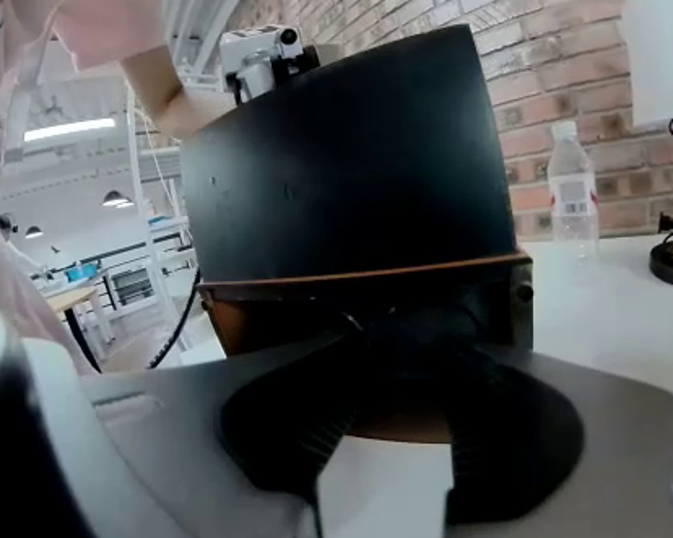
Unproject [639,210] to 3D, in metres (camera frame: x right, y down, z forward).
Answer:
(0.532, -0.077, 0.216)

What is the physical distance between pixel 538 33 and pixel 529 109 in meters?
0.162

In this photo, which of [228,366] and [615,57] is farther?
[615,57]

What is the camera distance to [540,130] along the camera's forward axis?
311mm

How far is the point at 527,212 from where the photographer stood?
1.322 ft

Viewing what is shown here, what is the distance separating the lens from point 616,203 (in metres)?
0.248

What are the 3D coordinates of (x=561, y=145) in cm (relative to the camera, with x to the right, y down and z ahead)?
(26.9, -14.5, 18.9)

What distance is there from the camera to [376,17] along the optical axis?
44.8 centimetres

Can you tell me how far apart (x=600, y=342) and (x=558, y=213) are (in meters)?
0.169

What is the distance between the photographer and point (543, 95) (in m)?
0.272

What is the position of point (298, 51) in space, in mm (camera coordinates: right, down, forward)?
(-54, -216, 198)

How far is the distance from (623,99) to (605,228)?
0.252 m

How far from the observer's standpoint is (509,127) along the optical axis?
35.5cm

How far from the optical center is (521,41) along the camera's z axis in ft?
0.821

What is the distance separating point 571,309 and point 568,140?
214 mm

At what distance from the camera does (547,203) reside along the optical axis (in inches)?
14.28

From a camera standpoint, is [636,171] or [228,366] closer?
[228,366]

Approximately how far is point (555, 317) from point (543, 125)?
37.7 cm

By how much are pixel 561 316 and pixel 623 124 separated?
380 millimetres

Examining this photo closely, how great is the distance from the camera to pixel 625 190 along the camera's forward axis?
0.227 metres
